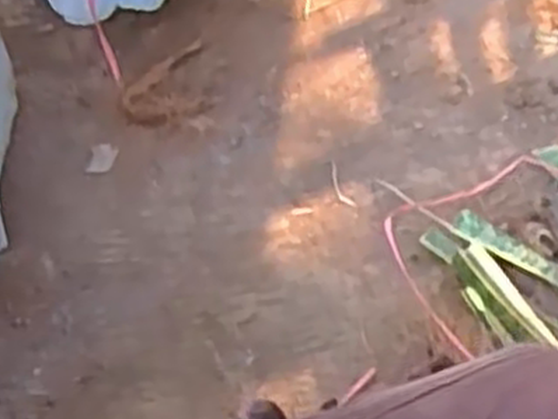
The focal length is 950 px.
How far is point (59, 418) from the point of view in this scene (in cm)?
78.8

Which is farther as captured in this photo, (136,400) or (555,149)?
(555,149)

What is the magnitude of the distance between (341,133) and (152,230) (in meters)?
0.203

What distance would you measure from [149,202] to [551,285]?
370 millimetres

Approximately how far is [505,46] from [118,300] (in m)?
0.467

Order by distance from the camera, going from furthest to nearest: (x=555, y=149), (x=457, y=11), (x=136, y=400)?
(x=457, y=11) → (x=555, y=149) → (x=136, y=400)

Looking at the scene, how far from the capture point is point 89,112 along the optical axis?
0.959 metres

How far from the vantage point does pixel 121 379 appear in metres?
0.809

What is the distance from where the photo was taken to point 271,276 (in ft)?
2.774

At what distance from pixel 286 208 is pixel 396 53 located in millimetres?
219

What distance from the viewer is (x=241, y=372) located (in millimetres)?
806

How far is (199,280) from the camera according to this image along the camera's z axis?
85.1 cm

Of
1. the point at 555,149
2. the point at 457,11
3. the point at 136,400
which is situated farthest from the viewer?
the point at 457,11

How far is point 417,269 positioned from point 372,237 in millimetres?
49

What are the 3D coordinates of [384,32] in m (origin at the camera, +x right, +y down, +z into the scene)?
(0.112, -0.187, 0.997)

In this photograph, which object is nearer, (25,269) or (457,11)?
(25,269)

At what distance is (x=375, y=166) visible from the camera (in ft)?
2.944

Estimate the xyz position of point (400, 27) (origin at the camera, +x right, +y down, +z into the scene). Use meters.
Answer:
(0.129, -0.194, 0.998)

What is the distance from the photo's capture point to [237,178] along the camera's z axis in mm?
910

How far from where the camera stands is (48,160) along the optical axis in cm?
92.6

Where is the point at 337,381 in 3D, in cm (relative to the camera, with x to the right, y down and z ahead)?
(4.8, 14.2, 79.7)

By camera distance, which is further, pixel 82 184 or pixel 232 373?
pixel 82 184

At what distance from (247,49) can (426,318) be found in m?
0.355
